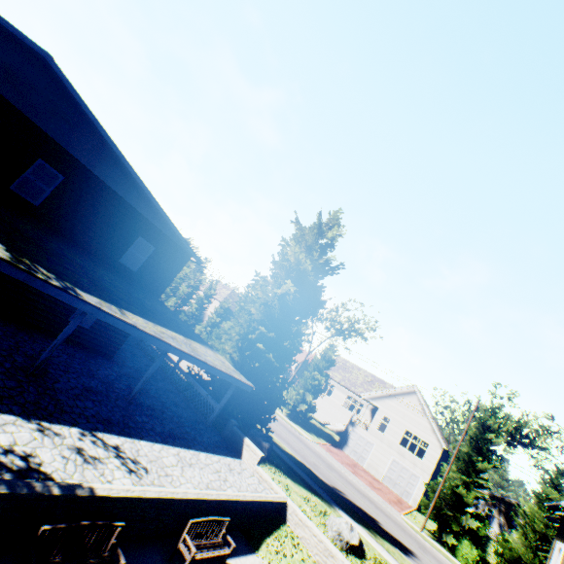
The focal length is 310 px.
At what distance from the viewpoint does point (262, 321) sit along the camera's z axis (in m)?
19.6

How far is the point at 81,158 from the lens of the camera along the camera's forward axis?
13.2 meters

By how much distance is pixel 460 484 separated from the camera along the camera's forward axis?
27.4m

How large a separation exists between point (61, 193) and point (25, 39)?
17.3 ft

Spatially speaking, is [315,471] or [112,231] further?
[315,471]

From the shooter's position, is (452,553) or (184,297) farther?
(184,297)

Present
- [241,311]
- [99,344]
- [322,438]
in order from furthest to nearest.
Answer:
[322,438] > [241,311] > [99,344]

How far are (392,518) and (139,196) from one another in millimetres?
28619

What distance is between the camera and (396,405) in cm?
3824

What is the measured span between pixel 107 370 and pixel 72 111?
11.5 metres

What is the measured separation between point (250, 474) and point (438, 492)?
21.1m

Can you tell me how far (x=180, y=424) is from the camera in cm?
1468

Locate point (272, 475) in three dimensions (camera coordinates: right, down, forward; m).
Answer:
(-0.47, 10.00, 16.47)

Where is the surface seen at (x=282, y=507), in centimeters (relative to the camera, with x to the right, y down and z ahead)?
(3, 954, 1351)

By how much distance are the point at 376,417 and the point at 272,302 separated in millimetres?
27833

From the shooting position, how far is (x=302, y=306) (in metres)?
19.8

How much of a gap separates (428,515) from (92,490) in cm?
2936

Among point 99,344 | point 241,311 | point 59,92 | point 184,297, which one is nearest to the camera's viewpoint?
point 59,92

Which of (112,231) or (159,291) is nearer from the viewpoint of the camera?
(112,231)

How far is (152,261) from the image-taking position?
16683 millimetres

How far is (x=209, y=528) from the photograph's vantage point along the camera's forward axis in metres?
9.36

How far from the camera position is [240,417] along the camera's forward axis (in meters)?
20.6

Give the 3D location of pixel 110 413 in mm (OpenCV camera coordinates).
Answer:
(-6155, 4721, 11389)
